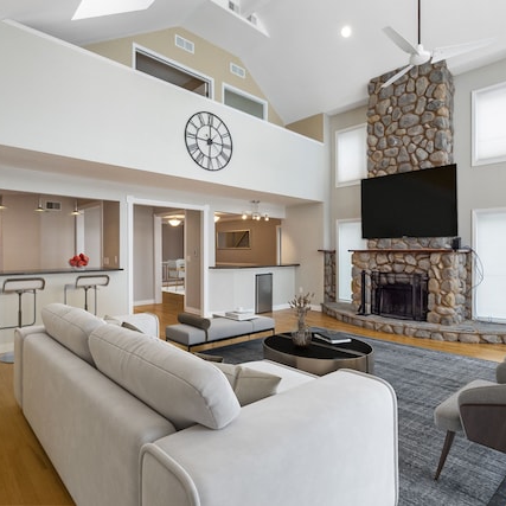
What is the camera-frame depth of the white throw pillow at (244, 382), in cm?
167.4
